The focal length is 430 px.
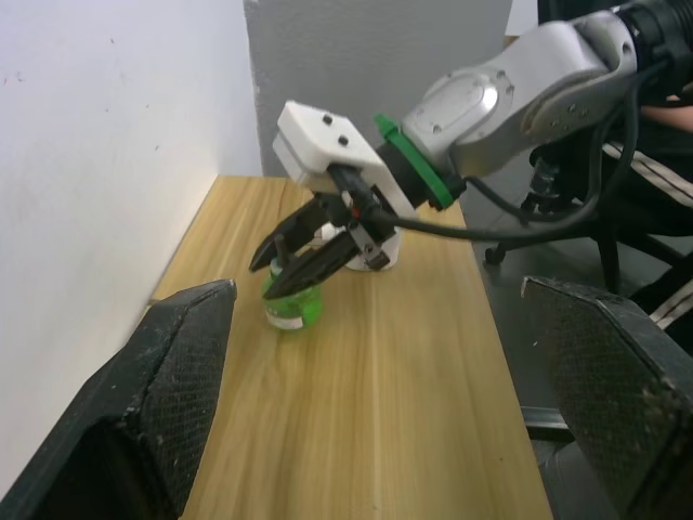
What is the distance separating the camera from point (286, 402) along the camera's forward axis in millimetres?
282

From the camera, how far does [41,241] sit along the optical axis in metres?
0.243

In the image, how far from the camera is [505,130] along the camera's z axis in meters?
0.245

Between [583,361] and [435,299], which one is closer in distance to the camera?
[583,361]

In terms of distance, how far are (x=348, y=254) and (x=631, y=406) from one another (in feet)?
0.692

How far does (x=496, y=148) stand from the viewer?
25.4cm

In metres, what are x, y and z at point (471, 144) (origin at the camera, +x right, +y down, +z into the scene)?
(0.073, -0.066, 0.248)

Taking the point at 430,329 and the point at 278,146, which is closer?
the point at 278,146

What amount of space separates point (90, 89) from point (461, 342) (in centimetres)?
31.7

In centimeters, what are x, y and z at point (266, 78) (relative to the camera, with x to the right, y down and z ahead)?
(-12.8, -28.9, 68.2)

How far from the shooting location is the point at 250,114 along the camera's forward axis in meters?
0.678

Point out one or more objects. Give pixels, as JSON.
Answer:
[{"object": "white rounded plastic heater", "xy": [388, 248]}]

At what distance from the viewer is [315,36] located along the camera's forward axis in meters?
0.652

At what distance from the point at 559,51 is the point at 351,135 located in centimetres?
12.5

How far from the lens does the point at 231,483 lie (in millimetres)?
241

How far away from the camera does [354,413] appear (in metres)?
0.276

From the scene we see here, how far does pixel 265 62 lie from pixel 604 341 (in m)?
0.699

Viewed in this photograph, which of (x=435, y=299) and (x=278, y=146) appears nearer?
(x=278, y=146)
